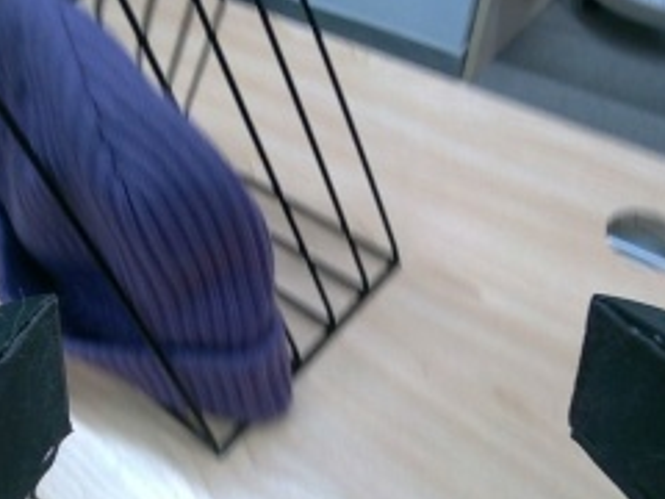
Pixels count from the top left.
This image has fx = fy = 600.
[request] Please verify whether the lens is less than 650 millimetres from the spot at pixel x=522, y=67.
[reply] no
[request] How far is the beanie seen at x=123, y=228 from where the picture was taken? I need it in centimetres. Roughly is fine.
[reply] 20 centimetres
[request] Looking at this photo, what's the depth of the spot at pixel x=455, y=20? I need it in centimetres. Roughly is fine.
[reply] 149 centimetres
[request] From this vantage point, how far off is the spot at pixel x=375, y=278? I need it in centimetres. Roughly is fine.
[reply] 36 centimetres
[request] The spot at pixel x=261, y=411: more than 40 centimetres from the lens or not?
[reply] no
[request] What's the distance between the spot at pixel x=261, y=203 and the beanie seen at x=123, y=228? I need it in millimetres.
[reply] 200 millimetres
